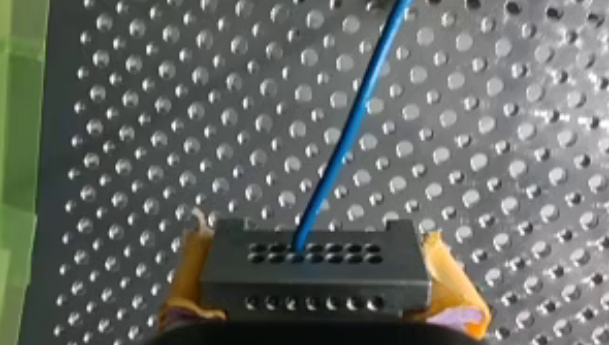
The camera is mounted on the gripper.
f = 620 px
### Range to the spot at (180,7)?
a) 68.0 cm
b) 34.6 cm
b

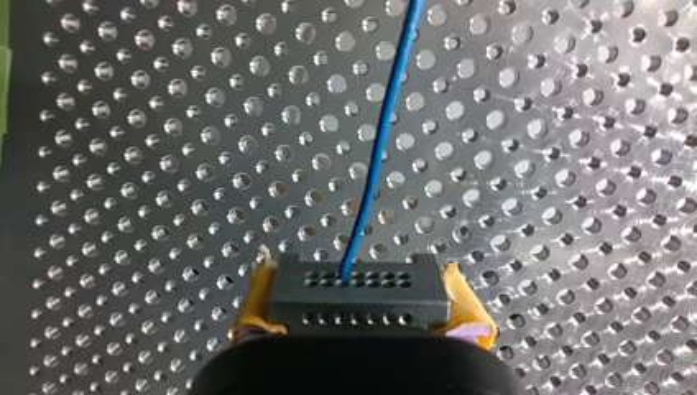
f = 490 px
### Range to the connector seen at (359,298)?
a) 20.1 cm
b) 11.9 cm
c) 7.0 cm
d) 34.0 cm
b

